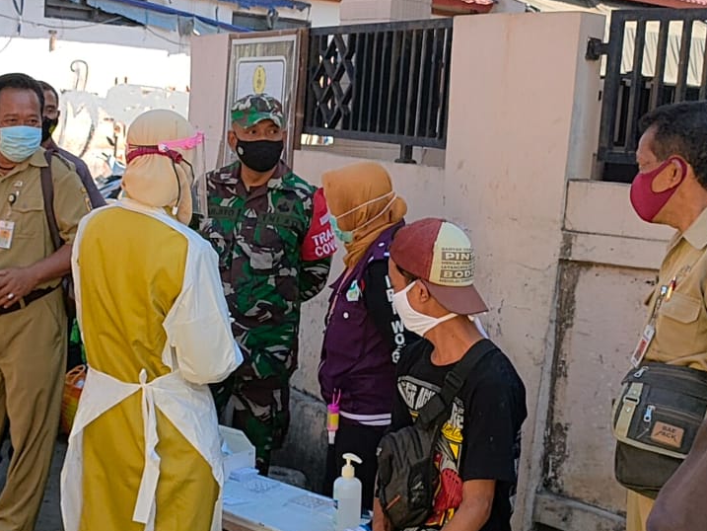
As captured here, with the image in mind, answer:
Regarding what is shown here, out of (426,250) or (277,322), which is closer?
(426,250)

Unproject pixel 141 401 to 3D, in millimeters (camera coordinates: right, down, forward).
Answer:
(-645, 413, 3088)

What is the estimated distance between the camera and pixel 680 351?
2.96 m

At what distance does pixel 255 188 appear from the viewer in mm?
4394

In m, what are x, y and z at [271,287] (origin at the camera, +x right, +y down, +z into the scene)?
(-0.34, 0.09, 4.29)

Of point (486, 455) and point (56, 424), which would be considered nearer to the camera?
point (486, 455)

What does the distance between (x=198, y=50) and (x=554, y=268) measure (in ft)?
11.1

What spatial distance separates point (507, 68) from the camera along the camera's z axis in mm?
4377

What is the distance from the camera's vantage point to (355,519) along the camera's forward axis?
11.0 feet

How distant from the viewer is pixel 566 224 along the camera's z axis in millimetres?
4209

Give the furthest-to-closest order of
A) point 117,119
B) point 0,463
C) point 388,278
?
point 117,119 → point 0,463 → point 388,278

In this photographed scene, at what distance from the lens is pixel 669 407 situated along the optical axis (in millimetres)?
2824

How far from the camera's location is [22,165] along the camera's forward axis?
4.39m

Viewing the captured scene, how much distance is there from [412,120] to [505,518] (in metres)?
2.62

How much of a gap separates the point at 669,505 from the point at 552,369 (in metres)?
2.78

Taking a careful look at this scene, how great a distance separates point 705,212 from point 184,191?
158 cm

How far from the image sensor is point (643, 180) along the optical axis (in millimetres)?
3139

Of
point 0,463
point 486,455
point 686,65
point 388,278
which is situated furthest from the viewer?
point 0,463

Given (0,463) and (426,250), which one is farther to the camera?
(0,463)

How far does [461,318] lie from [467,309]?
7cm

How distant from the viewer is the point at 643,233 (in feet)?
13.1

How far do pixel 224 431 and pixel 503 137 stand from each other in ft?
5.57

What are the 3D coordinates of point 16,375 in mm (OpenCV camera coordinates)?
(-1447, 471, 4320)
